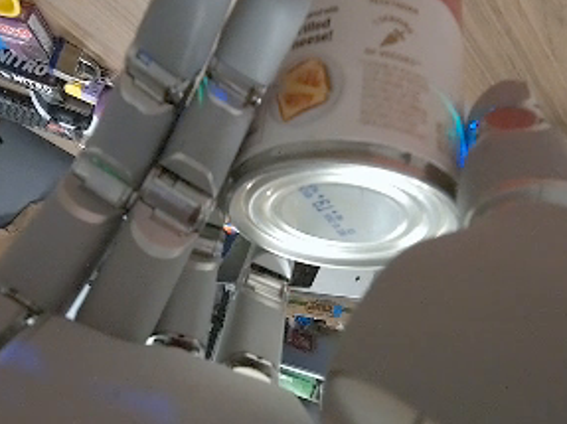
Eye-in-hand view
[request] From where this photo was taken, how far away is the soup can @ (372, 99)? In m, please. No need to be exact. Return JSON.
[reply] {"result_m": 0.10}
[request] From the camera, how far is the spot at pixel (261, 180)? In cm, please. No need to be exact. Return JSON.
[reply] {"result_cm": 10}
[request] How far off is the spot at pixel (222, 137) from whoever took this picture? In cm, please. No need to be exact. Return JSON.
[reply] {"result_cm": 9}
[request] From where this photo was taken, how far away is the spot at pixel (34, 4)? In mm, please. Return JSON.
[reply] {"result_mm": 607}
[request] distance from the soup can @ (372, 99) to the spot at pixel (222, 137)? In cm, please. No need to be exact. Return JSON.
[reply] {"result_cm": 3}
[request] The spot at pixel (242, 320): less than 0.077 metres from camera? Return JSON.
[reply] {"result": false}
